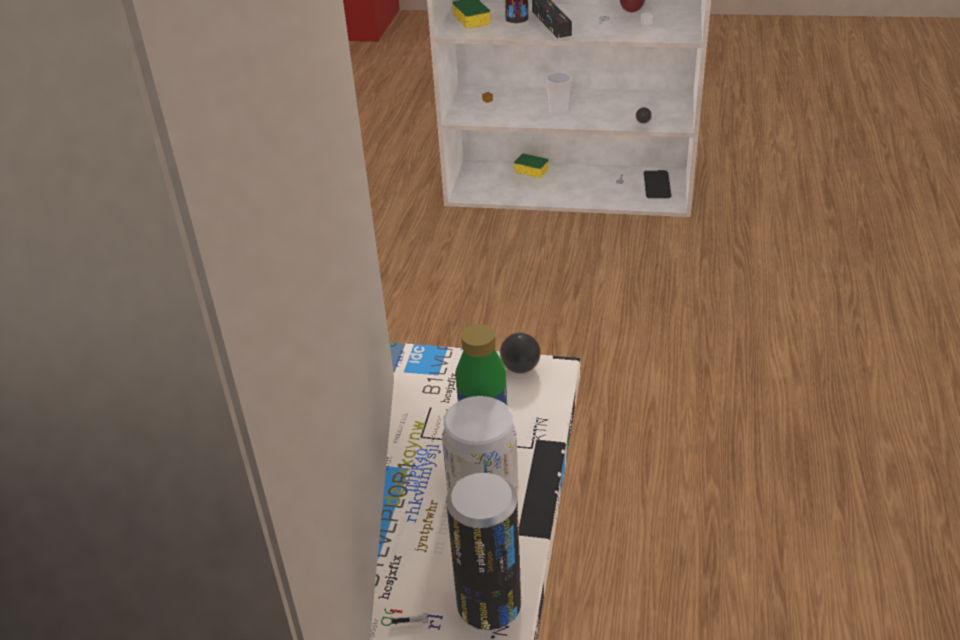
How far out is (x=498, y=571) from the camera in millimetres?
754

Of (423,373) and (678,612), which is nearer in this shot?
(423,373)

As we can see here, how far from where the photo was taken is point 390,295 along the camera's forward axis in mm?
2558

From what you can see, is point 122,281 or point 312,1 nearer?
point 122,281

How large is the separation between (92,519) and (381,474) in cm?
44.5

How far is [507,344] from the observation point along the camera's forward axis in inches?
40.37

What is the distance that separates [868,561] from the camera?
6.023 ft

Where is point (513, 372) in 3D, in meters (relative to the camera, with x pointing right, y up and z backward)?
(0.035, -0.055, -1.048)

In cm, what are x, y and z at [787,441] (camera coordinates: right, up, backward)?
(64.3, -25.4, -208.5)

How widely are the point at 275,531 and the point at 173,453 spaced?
2.89 inches

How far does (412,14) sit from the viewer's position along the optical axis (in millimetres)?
4071

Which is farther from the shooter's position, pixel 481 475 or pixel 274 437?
pixel 481 475

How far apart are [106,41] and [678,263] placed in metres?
2.363

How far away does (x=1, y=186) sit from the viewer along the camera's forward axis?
0.368 meters

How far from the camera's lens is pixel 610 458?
207.1 centimetres

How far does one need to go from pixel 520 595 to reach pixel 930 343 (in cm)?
182.0

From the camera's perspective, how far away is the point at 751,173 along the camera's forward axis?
2.948 metres
